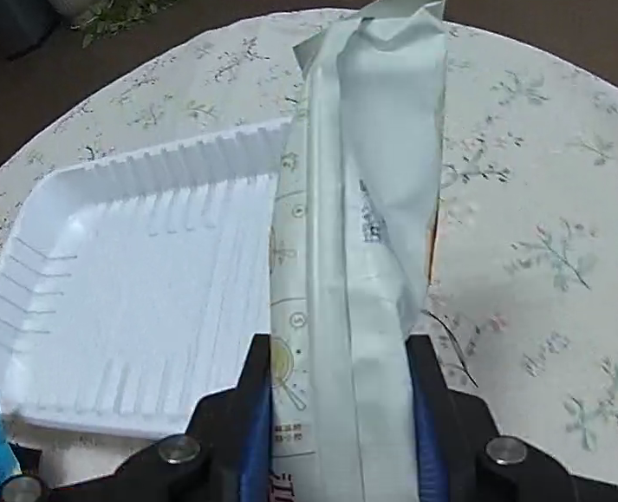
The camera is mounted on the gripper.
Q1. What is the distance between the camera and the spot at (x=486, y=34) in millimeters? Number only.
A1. 355

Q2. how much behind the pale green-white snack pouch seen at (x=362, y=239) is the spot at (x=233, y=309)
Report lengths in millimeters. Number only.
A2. 175

